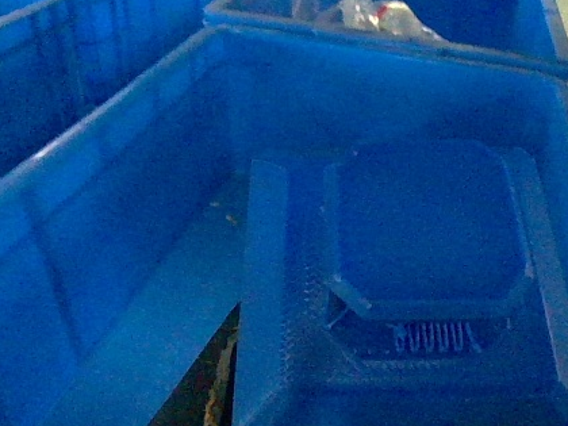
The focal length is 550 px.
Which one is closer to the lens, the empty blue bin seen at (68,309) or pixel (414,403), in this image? pixel (414,403)
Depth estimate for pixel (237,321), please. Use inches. 3.0 in
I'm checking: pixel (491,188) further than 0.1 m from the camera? no
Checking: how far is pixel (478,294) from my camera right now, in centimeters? 6.4 cm
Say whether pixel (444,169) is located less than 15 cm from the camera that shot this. yes
